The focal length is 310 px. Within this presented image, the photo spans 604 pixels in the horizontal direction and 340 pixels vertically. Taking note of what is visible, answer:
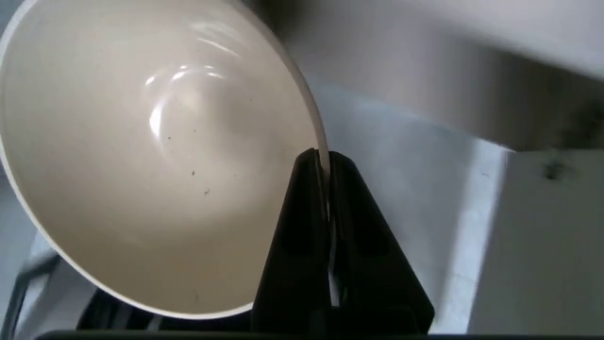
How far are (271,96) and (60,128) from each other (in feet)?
0.378

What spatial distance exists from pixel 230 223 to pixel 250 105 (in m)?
0.073

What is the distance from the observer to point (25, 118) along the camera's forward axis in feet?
0.511

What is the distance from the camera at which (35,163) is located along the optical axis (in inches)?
6.34

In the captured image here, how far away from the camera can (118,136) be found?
184mm

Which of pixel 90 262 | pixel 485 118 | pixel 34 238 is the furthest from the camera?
pixel 34 238

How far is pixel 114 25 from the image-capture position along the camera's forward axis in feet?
0.514

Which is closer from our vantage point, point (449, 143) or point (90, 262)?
point (90, 262)

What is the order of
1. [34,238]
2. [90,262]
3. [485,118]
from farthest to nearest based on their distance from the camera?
[34,238], [485,118], [90,262]

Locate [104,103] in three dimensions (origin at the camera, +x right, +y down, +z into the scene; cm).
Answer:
(-11.2, -3.8, 17.5)

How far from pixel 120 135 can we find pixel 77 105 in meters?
0.026

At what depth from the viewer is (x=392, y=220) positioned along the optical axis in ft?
1.902

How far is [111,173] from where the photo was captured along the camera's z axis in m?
0.184

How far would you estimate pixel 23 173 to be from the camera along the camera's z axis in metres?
0.157

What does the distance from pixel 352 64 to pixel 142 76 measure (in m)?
0.359

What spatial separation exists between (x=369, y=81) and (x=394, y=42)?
0.065 m

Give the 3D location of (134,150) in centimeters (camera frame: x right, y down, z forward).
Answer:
(-10.2, -1.2, 18.9)

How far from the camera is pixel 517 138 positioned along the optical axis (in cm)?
45.0

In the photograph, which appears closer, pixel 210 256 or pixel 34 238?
pixel 210 256

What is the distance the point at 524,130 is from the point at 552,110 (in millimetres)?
42

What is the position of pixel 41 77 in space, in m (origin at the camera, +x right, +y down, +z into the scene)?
(-0.131, -0.046, 0.156)

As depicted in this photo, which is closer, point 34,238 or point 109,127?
point 109,127

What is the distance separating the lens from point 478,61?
44.0 centimetres
